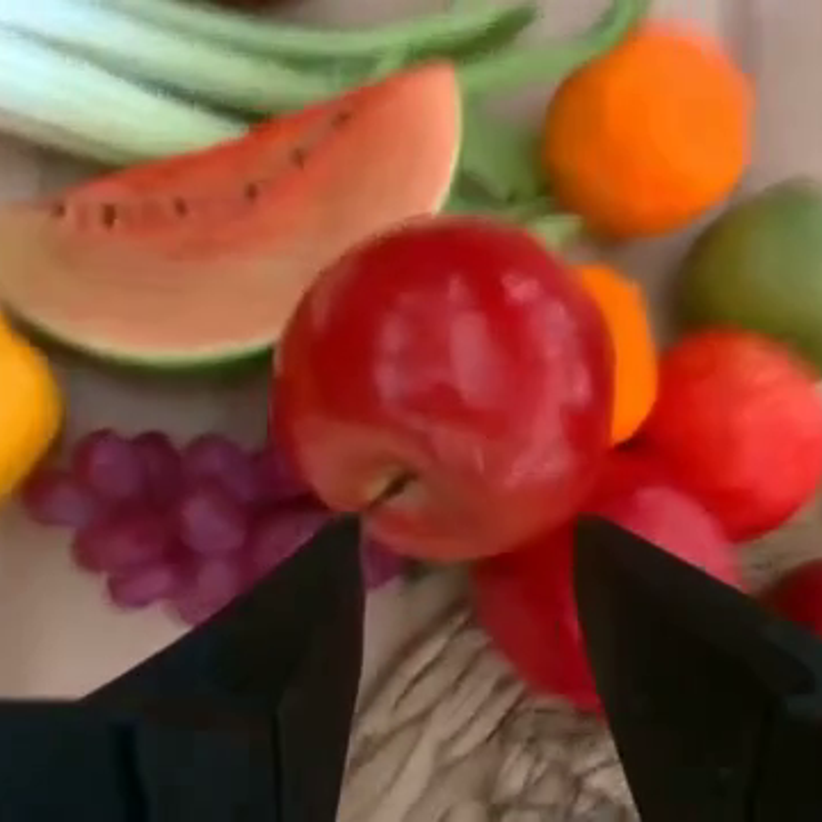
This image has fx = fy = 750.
For a person standing where the camera is and facing the same way, which hand, left or right, is farther from the watermelon slice at (156,266)?
[1] right
[2] left
-> 1
If the camera pans right, does the watermelon slice at (156,266) leave the frame earlier or later than whatever is at the centre right now?
[1] later
[2] earlier
-> 2
